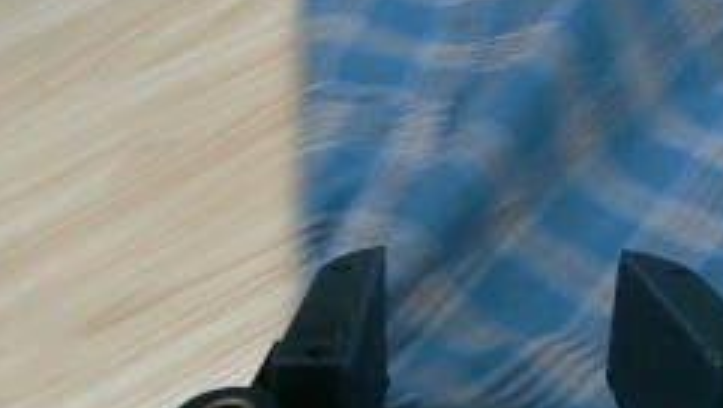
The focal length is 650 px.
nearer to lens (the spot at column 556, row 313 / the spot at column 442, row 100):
The spot at column 556, row 313
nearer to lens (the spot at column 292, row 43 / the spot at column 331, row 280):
The spot at column 331, row 280
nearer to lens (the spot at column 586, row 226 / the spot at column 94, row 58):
The spot at column 586, row 226
